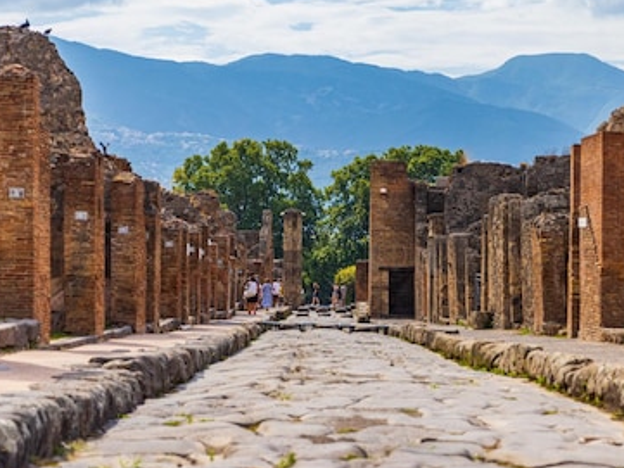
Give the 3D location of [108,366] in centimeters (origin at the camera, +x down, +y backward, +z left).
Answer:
(124, -1174, 189)

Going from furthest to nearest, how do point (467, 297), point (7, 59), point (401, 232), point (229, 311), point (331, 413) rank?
point (401, 232)
point (229, 311)
point (467, 297)
point (7, 59)
point (331, 413)

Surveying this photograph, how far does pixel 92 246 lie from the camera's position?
19800 mm

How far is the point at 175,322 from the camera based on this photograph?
85.6 feet

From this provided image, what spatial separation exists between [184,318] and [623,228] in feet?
38.5

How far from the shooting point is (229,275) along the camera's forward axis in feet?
154

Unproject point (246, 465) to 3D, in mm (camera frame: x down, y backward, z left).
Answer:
(1325, -7175, 375)

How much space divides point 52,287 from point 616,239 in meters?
8.92

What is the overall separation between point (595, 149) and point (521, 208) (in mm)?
5395

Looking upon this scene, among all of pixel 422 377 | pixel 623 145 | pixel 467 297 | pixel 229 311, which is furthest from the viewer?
pixel 229 311

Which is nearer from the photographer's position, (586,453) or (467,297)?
(586,453)

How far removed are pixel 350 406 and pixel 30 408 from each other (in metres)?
3.63

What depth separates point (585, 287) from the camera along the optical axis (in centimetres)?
2051

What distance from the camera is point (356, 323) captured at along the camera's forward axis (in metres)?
40.0

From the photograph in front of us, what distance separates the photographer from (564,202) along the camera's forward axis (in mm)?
24979

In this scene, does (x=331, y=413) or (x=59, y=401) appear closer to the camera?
(x=59, y=401)

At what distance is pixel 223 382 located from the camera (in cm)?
1374

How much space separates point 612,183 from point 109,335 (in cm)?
841

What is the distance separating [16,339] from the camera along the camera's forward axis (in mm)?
15435

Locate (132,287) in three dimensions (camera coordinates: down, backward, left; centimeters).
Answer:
(95, -2241, 318)

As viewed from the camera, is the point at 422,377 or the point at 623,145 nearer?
the point at 422,377

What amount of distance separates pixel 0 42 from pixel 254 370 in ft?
38.5

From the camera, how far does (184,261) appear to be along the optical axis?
28751 mm
